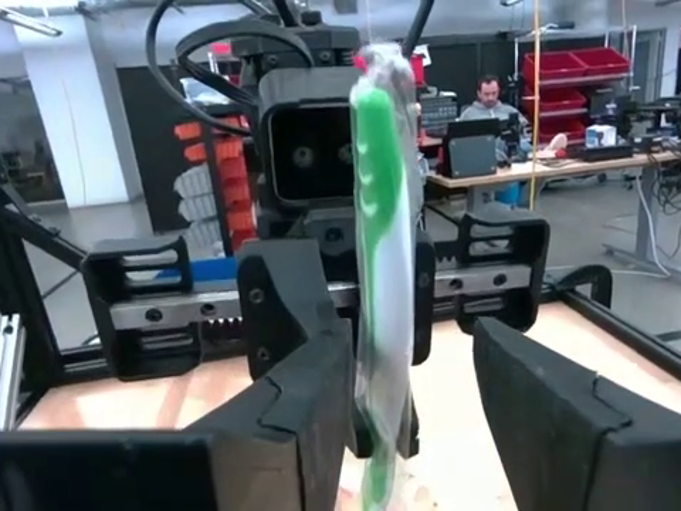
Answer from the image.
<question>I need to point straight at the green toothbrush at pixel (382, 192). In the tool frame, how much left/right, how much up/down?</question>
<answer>Left: 0.3 inches, then up: 1.3 inches.</answer>
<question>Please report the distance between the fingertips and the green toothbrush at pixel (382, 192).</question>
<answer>1.4 inches.</answer>
